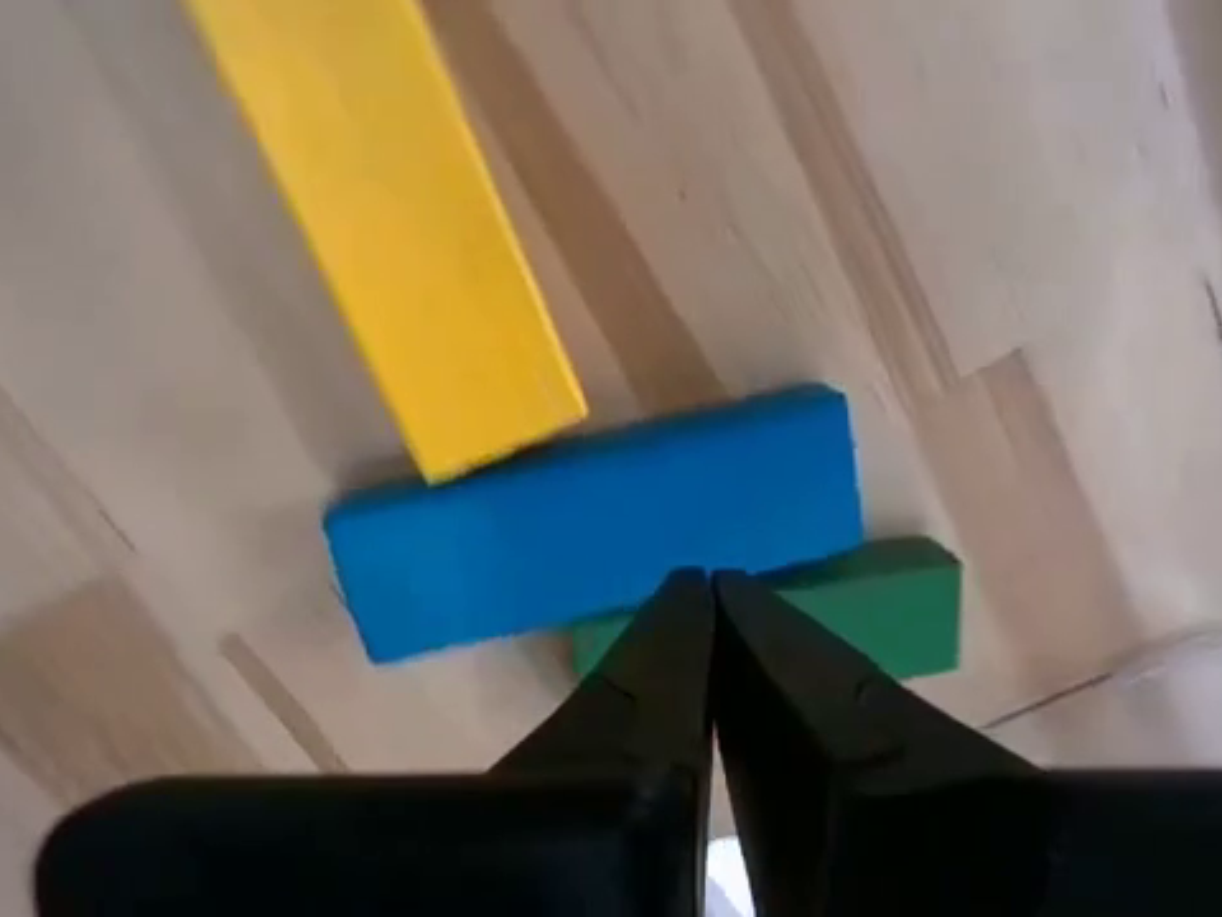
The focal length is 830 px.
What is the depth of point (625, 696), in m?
0.07
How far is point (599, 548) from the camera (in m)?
0.15
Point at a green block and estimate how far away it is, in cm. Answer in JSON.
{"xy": [882, 594], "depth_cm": 16.3}
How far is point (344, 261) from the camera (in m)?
0.13
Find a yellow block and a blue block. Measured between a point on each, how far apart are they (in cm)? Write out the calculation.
Yellow block: pixel (332, 67), depth ≈ 11.7 cm
Blue block: pixel (507, 551), depth ≈ 14.5 cm
Gap in the image plane ≈ 7.5 cm
Depth gap = 14.5 − 11.7 = 2.8 cm
Straight-line distance = √(gap in the image plane² + depth gap²) = √(7.5² + 2.8²) = 8.0 cm
